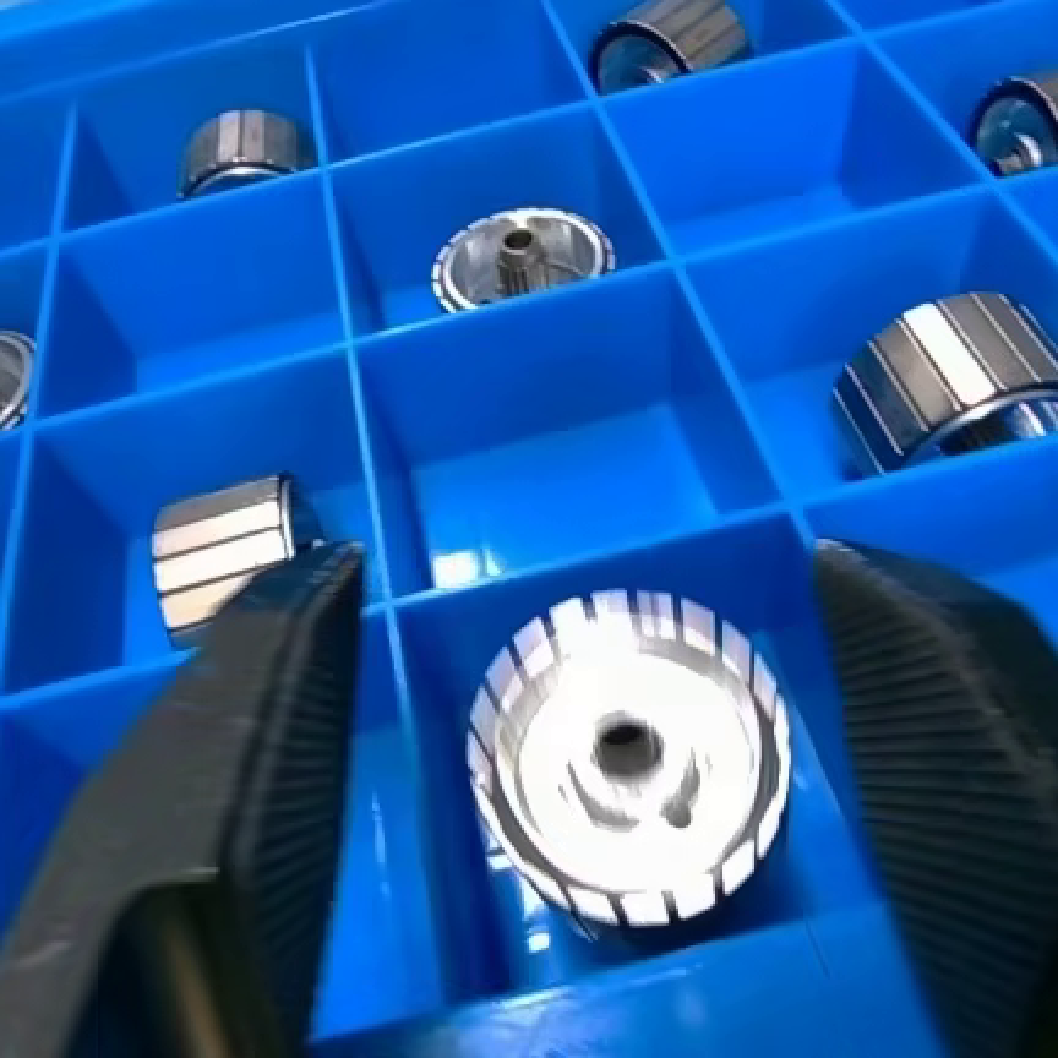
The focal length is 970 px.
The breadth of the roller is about 3.9 centimeters.
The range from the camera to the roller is 11.9 centimeters.
